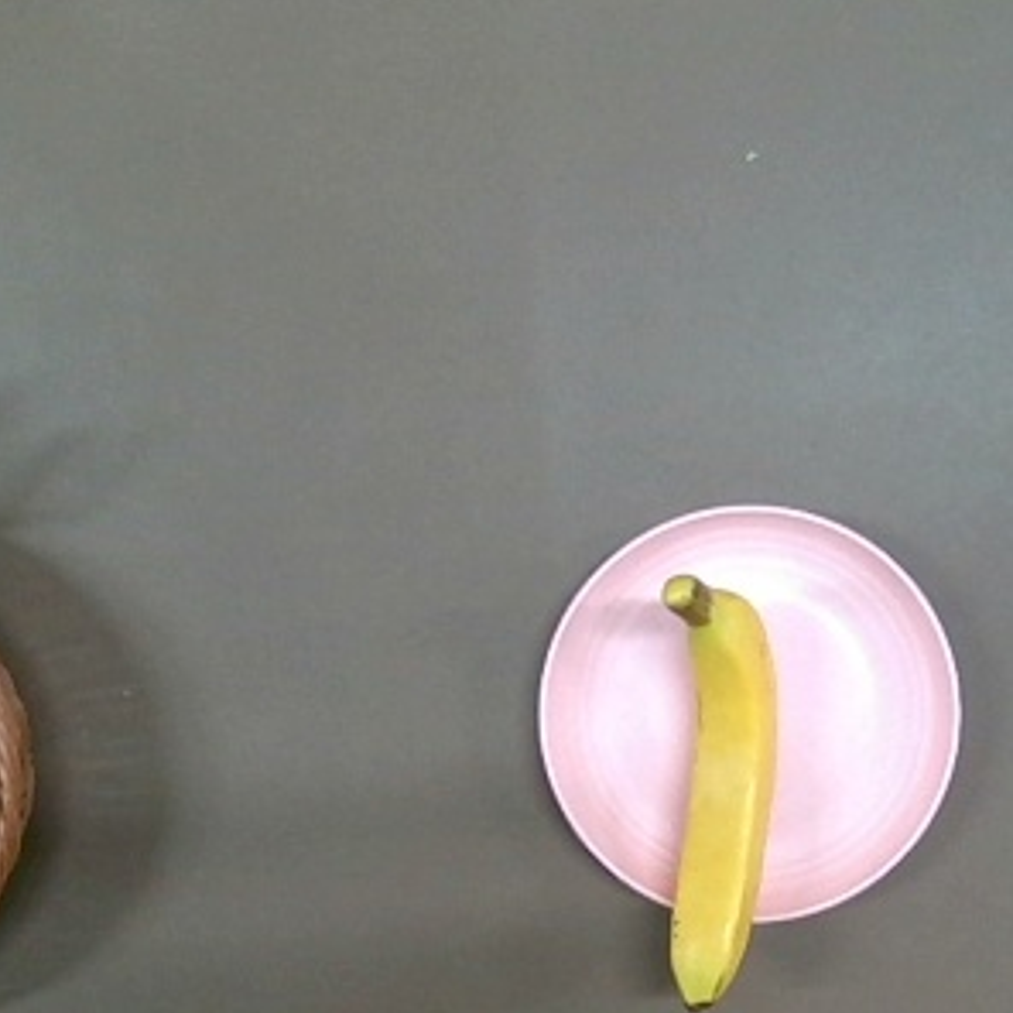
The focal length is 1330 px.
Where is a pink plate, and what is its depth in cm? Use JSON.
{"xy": [860, 651], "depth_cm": 63.2}
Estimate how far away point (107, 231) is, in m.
0.622
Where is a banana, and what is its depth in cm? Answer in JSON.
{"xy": [734, 764], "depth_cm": 58.4}
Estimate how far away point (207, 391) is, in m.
0.630
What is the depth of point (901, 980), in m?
0.656
